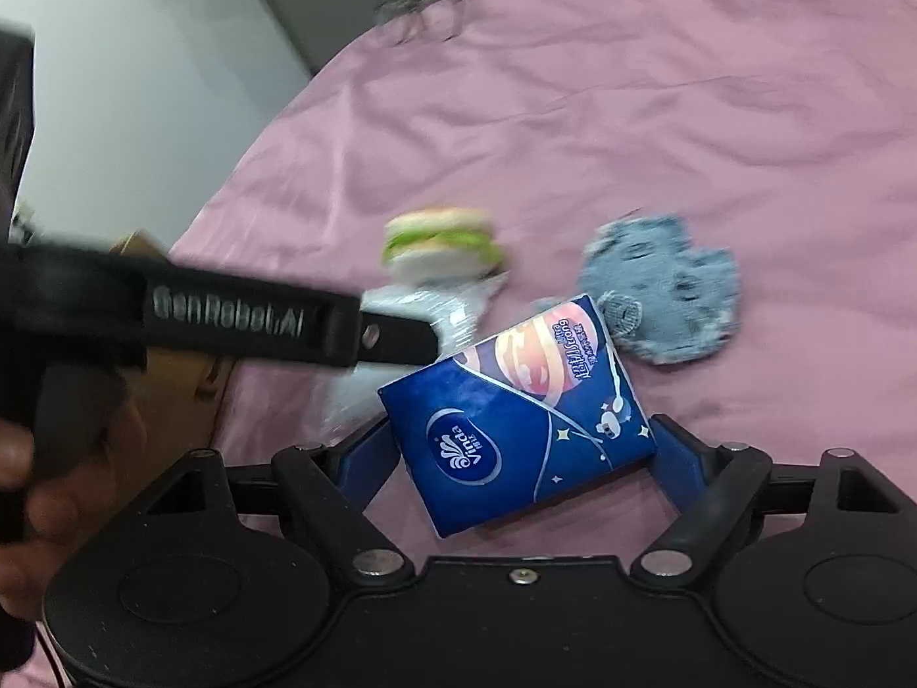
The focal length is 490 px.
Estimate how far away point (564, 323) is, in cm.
13.1
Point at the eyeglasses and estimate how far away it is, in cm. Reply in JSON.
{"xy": [420, 18], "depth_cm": 43.4}
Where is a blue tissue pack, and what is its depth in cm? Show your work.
Location: (515, 414)
Edges: (408, 472), (625, 372)
Size in the image = √((625 − 408)² + (472 − 372)²) = 239 px
Physical size ≈ 6.4 cm
Depth = focal length × physical size / size in the image = 490 × 6.4 / 239 = 13.1 cm
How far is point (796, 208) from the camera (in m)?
0.182
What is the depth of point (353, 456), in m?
0.103
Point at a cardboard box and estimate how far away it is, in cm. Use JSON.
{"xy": [180, 376], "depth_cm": 21.8}
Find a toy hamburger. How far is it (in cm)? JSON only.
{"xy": [441, 248], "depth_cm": 19.5}
